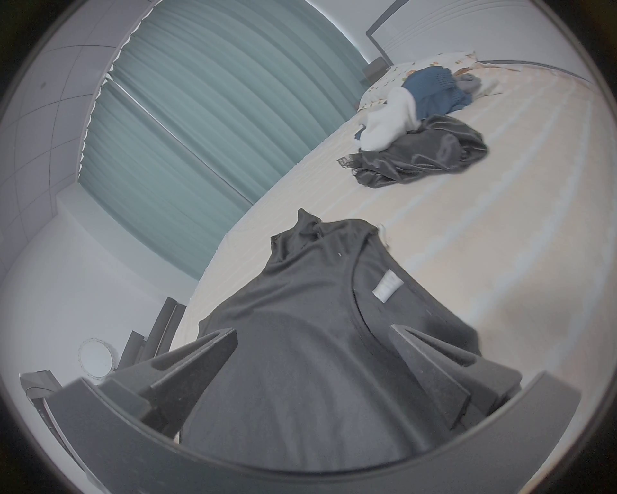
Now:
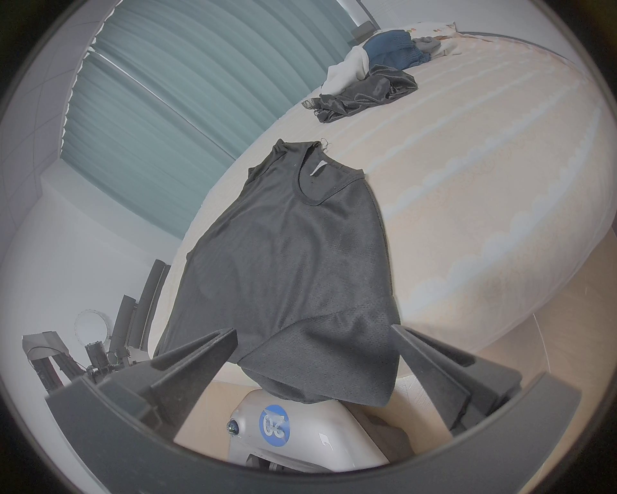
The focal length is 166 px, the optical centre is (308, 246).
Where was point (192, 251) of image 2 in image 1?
[206, 320]
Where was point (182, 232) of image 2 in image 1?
[196, 272]
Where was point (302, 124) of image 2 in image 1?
[332, 179]
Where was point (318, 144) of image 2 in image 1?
[375, 231]
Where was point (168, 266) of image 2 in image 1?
[181, 306]
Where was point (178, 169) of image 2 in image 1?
[193, 210]
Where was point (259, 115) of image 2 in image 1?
[274, 158]
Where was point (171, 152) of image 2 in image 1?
[187, 193]
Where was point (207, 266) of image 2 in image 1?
[227, 366]
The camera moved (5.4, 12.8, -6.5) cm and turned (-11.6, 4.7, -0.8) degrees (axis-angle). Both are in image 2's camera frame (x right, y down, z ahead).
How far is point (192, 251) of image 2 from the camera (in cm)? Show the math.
Match in image 1: (206, 320)
Lens distortion: too large to triangulate
Estimated depth ≈ 53.8 cm
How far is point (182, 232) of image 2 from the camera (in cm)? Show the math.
Match in image 1: (196, 272)
Lens distortion: too large to triangulate
Estimated depth ≈ 218.6 cm
